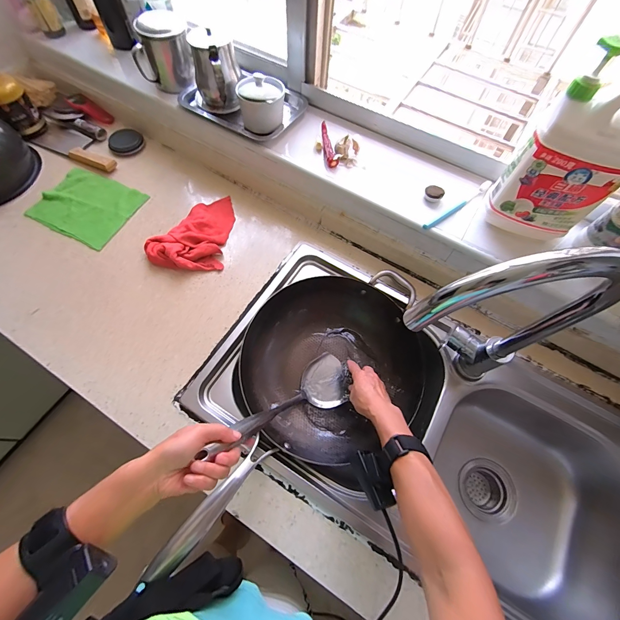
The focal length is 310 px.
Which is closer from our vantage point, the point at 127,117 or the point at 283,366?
the point at 283,366

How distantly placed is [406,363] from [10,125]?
102.2 cm

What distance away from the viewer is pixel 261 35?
110.2cm

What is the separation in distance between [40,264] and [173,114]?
43.2cm

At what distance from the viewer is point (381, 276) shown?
0.62m

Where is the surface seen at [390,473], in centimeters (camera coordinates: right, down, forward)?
(9.9, 20.1, 37.9)

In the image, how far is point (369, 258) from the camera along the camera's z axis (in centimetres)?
65.5

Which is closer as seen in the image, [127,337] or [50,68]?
[127,337]

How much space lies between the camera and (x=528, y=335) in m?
0.41

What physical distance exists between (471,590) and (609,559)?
0.46m

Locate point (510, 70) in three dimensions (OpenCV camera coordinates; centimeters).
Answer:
(58.7, -70.1, 90.3)

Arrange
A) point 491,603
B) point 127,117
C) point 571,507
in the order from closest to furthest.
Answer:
point 491,603 → point 571,507 → point 127,117

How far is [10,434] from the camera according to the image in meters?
1.07

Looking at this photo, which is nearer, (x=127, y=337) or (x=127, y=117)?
(x=127, y=337)

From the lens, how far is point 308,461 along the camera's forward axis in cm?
48.9

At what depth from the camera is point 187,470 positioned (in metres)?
0.33

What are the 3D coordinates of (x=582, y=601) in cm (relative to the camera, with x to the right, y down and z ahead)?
(42.1, 45.1, 47.7)

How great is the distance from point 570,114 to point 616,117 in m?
0.05

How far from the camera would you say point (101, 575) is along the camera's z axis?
24.8cm

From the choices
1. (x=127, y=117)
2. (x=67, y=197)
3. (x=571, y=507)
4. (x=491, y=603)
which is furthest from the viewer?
(x=127, y=117)

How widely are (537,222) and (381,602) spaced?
616mm

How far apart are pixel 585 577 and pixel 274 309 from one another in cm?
67.6

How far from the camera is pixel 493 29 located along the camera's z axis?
1032mm
